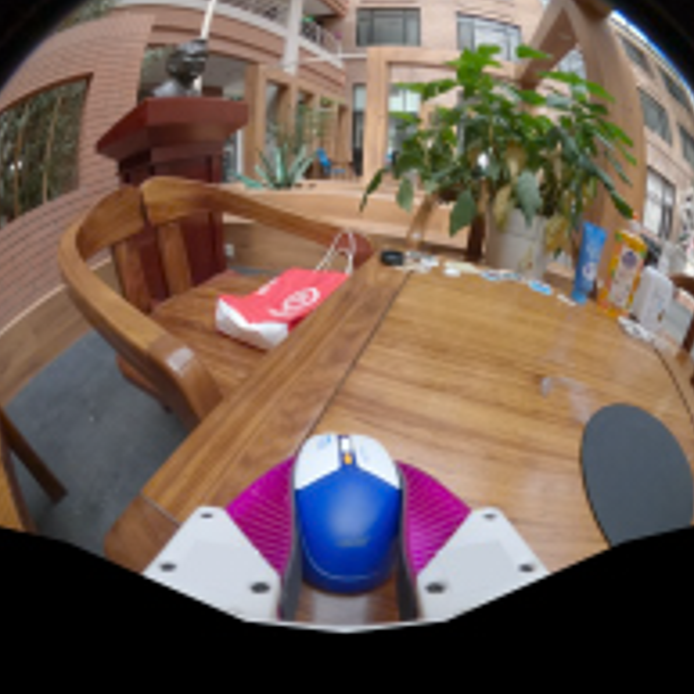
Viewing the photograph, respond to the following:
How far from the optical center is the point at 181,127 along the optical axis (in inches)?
36.43

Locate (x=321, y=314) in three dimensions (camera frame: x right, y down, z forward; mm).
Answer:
(-30, -39, 378)

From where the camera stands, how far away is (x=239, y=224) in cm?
181.8

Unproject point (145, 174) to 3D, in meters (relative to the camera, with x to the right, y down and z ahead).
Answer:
(-0.863, -0.742, 0.980)

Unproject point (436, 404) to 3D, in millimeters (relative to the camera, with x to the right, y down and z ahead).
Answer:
(77, 49, 261)

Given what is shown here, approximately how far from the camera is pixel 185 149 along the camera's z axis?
3.481 feet

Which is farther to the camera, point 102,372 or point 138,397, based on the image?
point 102,372

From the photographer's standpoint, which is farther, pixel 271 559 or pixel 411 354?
pixel 411 354

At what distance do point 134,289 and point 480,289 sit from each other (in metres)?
0.789

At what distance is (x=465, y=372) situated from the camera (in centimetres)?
29.8

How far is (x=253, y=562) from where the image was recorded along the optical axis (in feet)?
0.222

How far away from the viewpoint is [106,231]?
1.809ft

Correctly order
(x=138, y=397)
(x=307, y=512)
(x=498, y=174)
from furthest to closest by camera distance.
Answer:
1. (x=138, y=397)
2. (x=498, y=174)
3. (x=307, y=512)

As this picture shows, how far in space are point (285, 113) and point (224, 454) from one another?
6375 mm

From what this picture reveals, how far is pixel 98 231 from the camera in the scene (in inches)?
20.84

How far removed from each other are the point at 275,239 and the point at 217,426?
1746 millimetres

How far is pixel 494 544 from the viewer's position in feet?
0.237

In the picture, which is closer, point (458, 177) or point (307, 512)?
point (307, 512)

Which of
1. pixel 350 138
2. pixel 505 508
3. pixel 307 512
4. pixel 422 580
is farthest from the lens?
pixel 350 138

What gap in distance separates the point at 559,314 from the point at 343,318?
35.8cm

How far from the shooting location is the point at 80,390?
950 mm

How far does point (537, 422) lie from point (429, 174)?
93.9cm

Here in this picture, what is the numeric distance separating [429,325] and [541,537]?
0.273 meters
